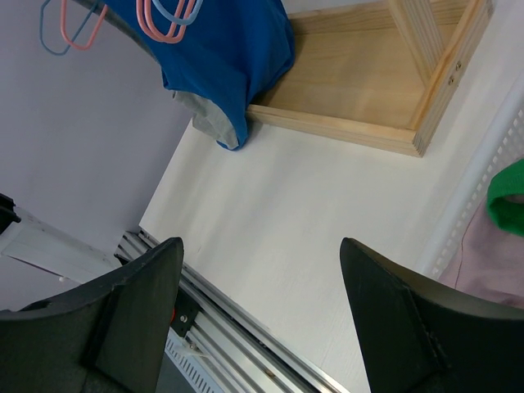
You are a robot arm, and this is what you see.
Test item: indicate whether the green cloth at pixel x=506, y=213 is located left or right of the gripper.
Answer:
Right.
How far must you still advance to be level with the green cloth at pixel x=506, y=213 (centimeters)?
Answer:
About 9 cm.
